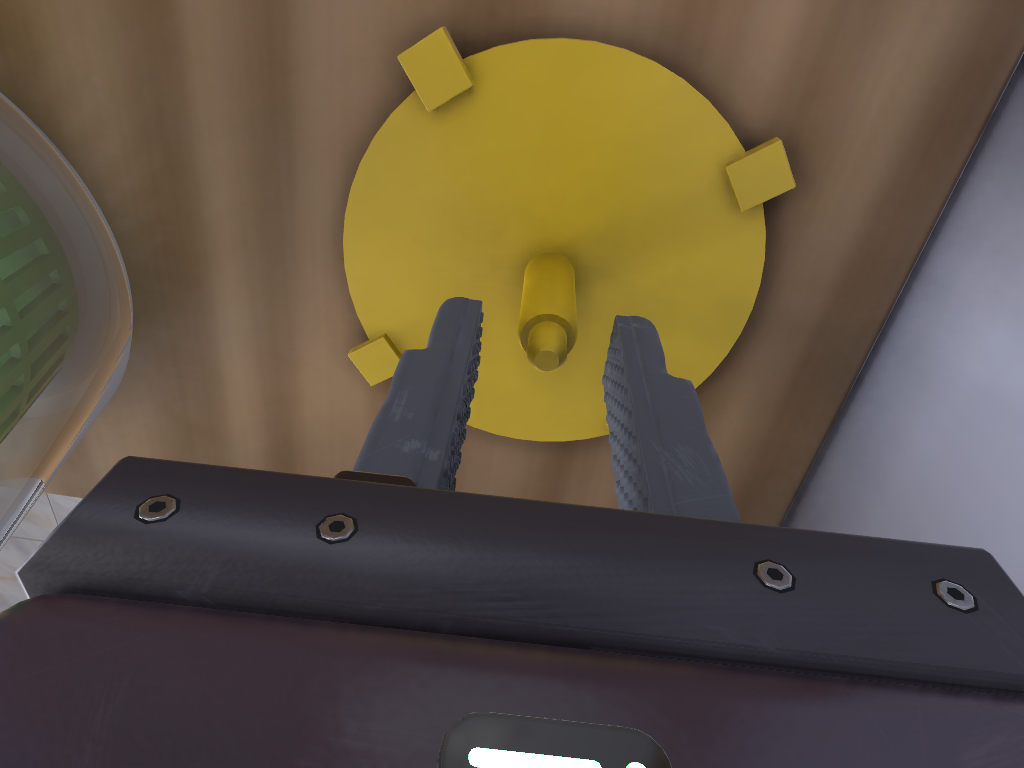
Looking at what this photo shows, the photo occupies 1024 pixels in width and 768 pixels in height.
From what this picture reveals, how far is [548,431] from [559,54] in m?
0.126

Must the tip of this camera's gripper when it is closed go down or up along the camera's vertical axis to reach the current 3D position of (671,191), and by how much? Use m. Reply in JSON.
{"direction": "up", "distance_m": 0.046}

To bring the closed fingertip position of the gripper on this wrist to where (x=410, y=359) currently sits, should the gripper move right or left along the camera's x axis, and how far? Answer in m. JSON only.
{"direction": "left", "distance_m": 0.030}

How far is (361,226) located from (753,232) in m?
0.121

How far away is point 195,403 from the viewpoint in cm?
25.0

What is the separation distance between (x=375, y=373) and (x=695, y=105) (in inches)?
5.24

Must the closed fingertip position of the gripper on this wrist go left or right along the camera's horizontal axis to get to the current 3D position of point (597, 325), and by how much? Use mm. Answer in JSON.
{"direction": "right", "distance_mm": 20}

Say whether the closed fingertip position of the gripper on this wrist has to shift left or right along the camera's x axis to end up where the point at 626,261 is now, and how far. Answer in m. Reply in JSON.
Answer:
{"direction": "right", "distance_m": 0.028}

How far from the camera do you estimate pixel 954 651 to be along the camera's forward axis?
6.4 cm

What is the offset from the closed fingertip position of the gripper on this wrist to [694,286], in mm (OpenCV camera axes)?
(50, -20, 36)

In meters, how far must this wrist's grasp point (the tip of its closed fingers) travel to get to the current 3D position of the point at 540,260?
0.039

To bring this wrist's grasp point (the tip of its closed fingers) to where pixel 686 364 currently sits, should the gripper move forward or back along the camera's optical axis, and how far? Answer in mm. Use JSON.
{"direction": "forward", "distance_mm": 51}

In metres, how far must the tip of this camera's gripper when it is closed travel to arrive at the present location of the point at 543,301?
0.011

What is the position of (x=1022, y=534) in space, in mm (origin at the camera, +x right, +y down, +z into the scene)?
(123, 36, 150)

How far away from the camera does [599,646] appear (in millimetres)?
63

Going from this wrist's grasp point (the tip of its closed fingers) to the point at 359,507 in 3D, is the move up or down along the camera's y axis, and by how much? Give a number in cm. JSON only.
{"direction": "down", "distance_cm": 2.6}

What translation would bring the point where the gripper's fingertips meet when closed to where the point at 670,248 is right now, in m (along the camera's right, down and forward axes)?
(0.041, -0.031, 0.030)

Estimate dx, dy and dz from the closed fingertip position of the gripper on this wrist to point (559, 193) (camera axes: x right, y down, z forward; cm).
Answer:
(0.6, -4.6, 2.3)

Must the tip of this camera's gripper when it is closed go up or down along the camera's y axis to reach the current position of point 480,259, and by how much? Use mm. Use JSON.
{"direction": "up", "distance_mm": 29}

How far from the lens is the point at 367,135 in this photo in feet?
0.625
